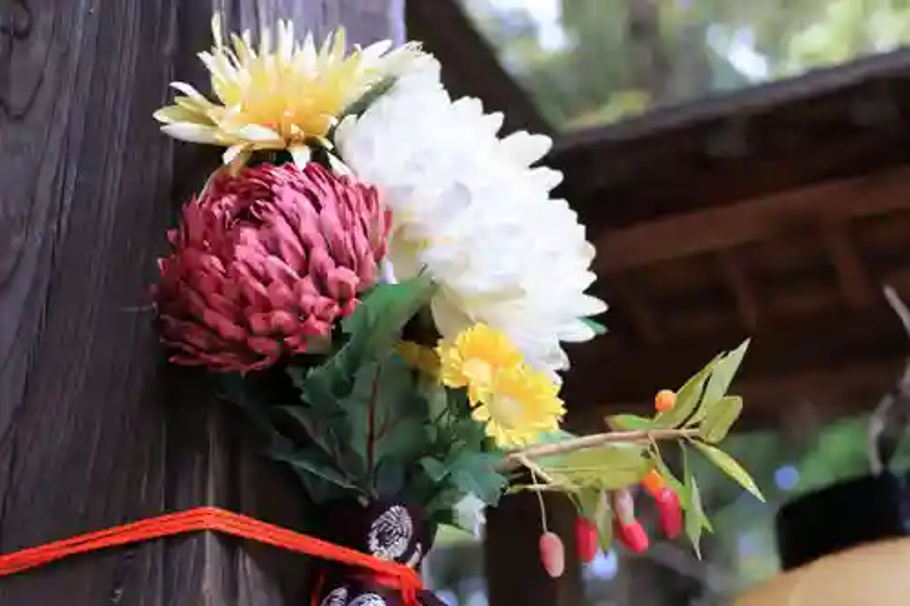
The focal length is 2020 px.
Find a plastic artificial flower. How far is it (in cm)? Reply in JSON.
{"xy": [474, 217], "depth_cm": 76.2}
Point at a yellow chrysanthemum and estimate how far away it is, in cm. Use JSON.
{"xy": [279, 91], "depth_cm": 75.8}
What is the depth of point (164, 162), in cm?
78.2
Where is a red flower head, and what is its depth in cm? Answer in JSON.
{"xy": [268, 264], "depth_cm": 71.3}
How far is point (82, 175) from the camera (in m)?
0.80
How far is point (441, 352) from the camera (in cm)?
75.8
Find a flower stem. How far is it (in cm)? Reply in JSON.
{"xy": [590, 443], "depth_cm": 79.0}
